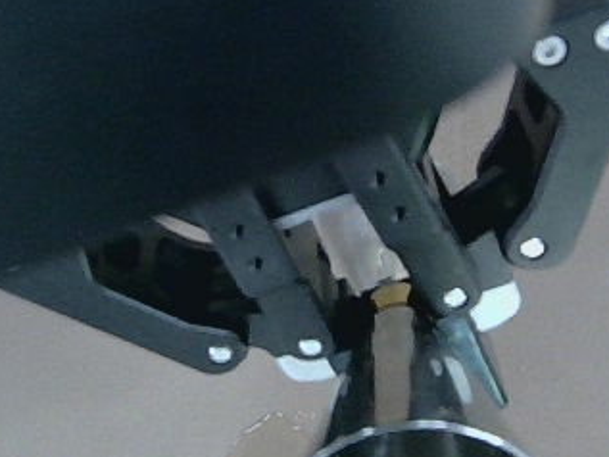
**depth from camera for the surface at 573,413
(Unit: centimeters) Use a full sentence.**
The estimated depth of the surface at 573,413 from the camera is 34.4 centimeters.

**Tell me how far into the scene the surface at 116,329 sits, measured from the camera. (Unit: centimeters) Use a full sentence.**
Measured from the camera, the surface at 116,329 is 17.4 centimeters away.

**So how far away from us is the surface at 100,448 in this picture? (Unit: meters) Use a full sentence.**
Relative to the camera, the surface at 100,448 sits at a depth of 0.373 meters.

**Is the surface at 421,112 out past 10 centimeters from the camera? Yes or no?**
no

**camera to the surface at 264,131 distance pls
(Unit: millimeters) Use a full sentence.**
The surface at 264,131 sits 67 millimeters from the camera.

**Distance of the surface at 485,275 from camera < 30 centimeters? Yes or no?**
yes

